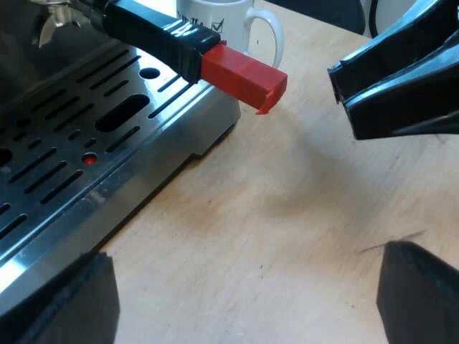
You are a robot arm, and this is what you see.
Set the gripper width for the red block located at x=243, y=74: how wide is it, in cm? Around 2.5cm.
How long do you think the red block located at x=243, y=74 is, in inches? Around 1.9in.
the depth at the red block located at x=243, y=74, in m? Around 0.233m.
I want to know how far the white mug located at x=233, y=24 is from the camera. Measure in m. Around 0.440m.
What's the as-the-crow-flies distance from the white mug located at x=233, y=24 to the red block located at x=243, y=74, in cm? Around 23.1cm.
